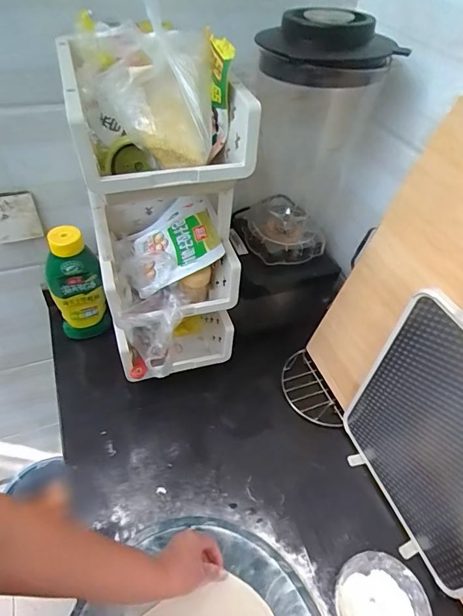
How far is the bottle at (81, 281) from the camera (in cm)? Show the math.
Opposite edges: (62, 225), (85, 339)
Real size ≈ 21.3 cm
Apparent size = √((85 − 62)² + (339 − 225)²) = 116 px
Focal length ≈ 400 px
Distance = focal length × real size / apparent size = 400 × 21.3 / 116 = 73.4 cm
